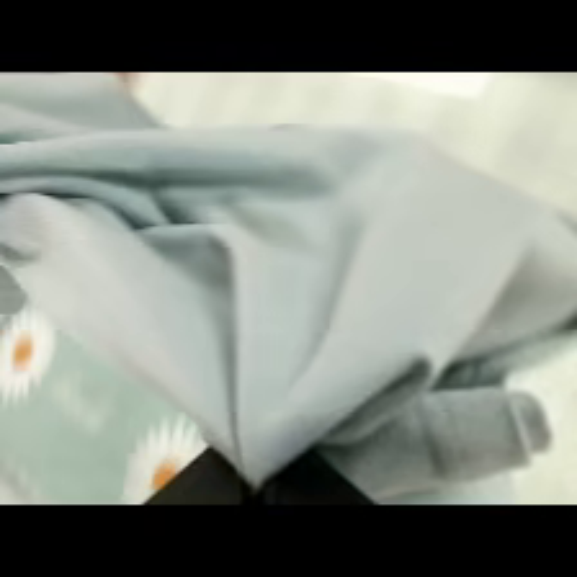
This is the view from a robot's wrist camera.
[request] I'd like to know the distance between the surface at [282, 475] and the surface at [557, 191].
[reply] about 463 millimeters
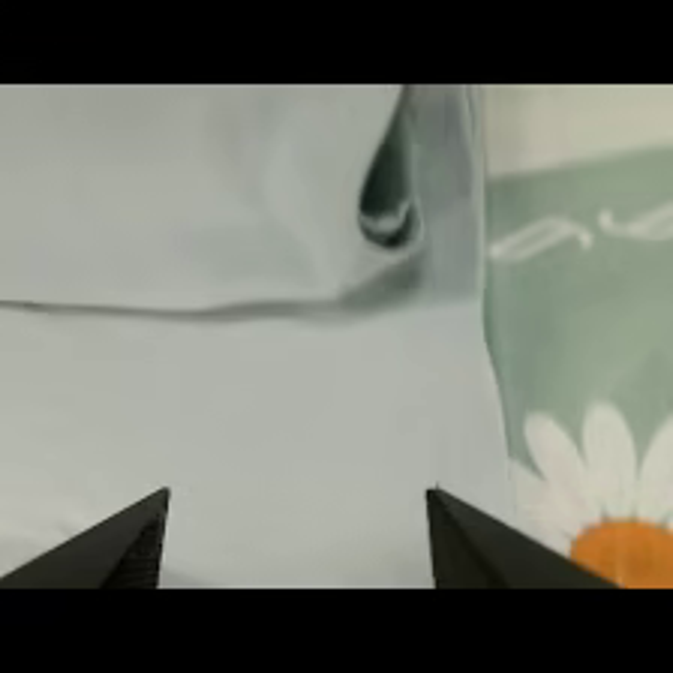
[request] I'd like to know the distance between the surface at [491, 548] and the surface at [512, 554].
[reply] about 5 millimeters
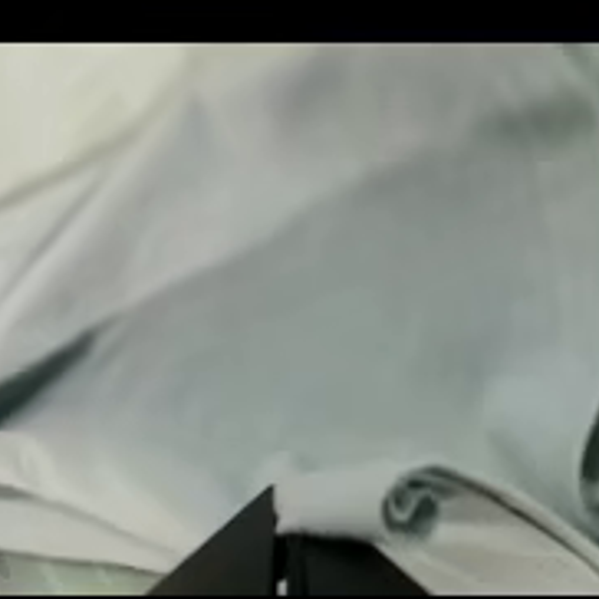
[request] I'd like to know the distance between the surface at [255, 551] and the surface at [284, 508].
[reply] about 28 millimeters
